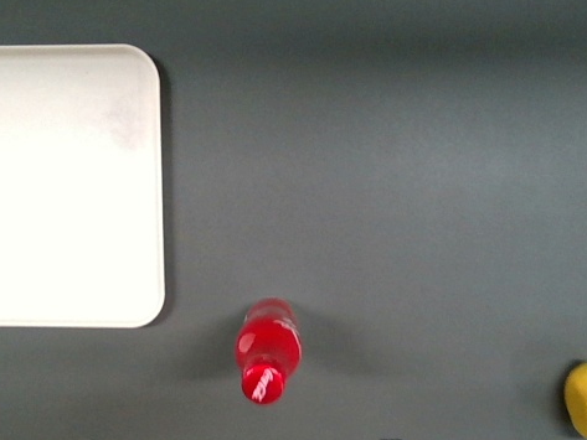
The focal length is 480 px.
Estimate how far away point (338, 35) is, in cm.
44.0
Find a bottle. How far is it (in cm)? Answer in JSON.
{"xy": [268, 347], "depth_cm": 33.6}
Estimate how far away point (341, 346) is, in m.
0.48
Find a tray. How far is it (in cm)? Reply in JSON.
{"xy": [10, 187], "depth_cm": 46.6}
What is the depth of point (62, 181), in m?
0.46
